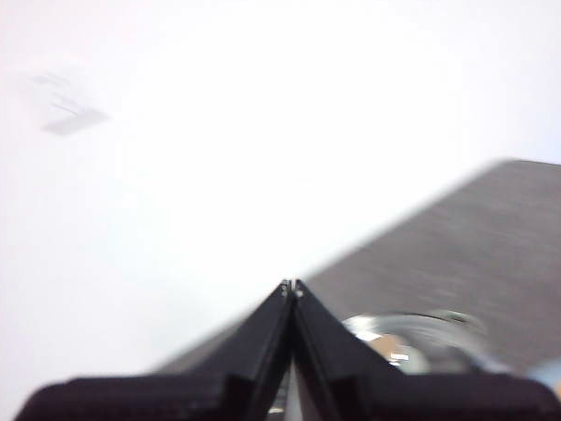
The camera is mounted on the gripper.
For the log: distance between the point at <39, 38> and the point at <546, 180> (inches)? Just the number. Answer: 40.7
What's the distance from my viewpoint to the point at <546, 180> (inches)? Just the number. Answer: 37.6
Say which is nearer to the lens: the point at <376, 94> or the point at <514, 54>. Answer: point at <376, 94>
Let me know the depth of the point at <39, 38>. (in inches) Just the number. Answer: 24.4
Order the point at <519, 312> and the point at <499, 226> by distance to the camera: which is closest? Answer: point at <519, 312>
